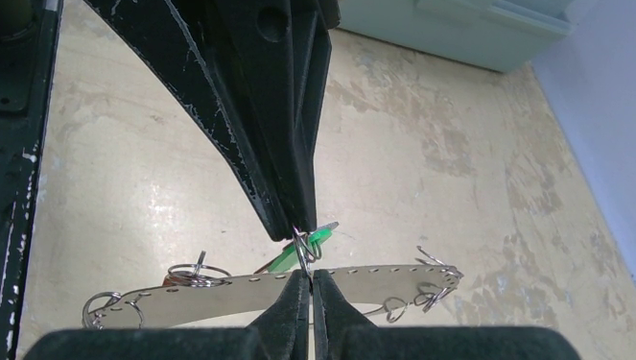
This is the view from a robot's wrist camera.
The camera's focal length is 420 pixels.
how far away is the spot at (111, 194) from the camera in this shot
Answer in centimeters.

35.9

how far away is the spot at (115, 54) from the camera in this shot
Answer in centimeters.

42.6

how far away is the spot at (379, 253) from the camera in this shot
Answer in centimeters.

43.2

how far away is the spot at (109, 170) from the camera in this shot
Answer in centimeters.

36.8

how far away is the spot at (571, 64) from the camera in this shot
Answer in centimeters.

70.0

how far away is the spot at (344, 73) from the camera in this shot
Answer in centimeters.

54.1

